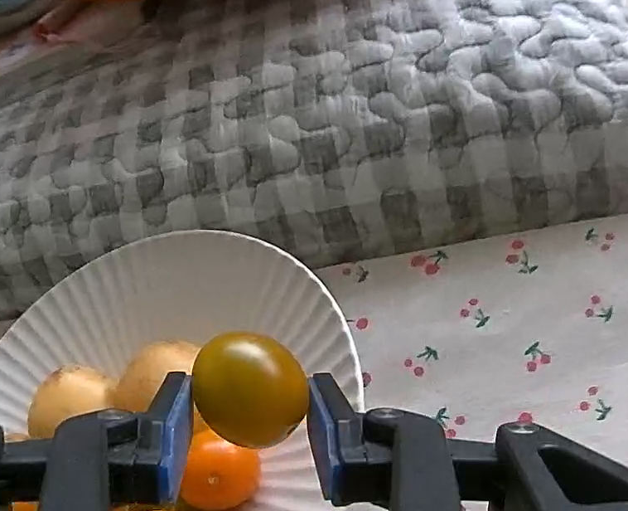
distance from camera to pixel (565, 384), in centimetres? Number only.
22.9

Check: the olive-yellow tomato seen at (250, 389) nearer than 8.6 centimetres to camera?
Nope

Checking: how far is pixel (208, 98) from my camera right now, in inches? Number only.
12.5

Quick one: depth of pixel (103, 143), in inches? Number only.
13.0

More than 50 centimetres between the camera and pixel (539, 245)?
Nope

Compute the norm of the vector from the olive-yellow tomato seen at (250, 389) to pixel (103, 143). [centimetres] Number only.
24.1

